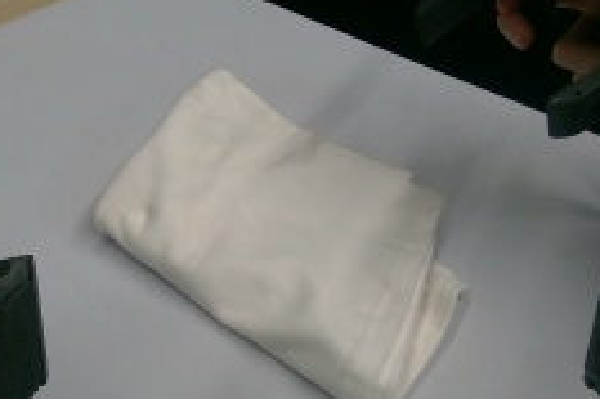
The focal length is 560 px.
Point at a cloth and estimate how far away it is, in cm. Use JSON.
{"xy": [274, 222], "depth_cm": 31.5}
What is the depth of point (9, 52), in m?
0.43
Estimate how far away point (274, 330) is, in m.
0.28
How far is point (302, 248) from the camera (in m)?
0.30
